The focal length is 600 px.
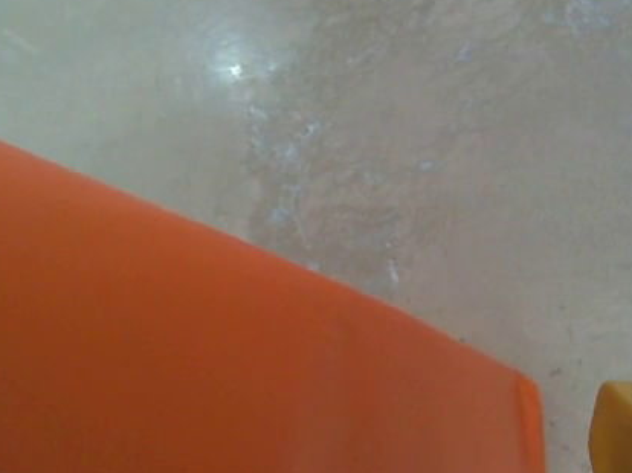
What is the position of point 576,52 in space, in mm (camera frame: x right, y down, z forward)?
(103, -73, 225)

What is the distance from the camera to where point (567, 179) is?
0.714ft

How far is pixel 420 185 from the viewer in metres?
0.25

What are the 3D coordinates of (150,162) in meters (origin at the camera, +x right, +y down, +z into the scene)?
(-0.088, -0.040, 0.328)

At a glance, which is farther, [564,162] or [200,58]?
[200,58]

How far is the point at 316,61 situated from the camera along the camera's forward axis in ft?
0.94

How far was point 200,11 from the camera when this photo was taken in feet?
1.10

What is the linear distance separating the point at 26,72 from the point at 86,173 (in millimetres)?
107

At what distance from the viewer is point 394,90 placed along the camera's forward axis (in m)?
0.26

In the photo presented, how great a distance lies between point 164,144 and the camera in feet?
1.07

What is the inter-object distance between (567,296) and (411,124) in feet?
0.32

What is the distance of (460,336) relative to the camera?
0.742ft

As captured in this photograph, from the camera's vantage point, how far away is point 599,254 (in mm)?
207

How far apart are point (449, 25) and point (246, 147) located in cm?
11.3

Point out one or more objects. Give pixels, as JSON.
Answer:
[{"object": "paper", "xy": [191, 380]}]

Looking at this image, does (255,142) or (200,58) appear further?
(200,58)

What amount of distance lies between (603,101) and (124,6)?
28.8 cm

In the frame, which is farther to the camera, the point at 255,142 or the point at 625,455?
the point at 255,142
